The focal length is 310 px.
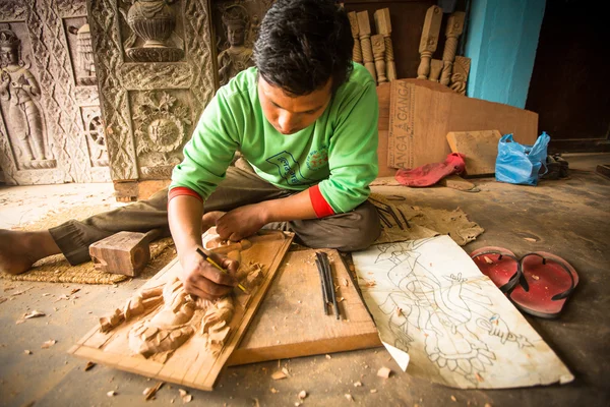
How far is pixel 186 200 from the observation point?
1.36 m

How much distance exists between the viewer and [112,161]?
2893 mm

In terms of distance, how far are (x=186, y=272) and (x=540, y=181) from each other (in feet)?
11.0

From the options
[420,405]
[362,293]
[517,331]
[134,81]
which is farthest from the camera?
[134,81]

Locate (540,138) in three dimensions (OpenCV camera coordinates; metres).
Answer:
(2.16, -0.59, 2.88)

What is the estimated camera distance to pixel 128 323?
1120 mm

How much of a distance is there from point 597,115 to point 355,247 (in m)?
4.53

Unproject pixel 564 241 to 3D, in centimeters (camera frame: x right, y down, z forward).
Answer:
(158, 23, 191)

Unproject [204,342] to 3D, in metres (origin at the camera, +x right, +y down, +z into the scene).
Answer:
(-0.32, 0.45, 1.01)

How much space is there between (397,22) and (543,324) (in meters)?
3.42

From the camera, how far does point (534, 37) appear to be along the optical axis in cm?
329

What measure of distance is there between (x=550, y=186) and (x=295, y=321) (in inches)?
117

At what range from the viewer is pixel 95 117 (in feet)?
11.5

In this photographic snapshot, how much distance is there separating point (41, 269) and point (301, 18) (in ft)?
5.86

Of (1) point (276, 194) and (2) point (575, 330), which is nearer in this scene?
(2) point (575, 330)

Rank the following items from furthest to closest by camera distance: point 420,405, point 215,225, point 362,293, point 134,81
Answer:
point 134,81
point 215,225
point 362,293
point 420,405

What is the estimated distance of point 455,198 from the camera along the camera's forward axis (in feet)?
8.69

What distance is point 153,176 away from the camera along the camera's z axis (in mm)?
2988

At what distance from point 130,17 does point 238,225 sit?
215 cm

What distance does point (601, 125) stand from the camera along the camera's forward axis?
4.17 meters

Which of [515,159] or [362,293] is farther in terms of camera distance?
[515,159]

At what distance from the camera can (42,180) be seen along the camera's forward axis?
11.7ft

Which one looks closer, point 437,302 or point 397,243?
point 437,302
